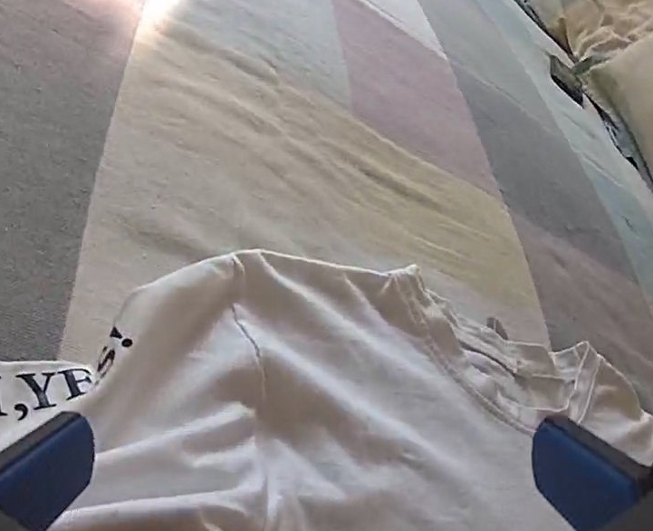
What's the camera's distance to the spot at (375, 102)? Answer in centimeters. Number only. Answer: 53.6
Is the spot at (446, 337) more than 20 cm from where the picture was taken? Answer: Yes.
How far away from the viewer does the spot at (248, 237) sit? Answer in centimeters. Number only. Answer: 33.7
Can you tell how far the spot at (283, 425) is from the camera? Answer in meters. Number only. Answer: 0.278
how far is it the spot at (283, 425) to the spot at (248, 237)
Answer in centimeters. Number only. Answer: 10.2
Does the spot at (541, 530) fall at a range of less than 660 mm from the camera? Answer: Yes.
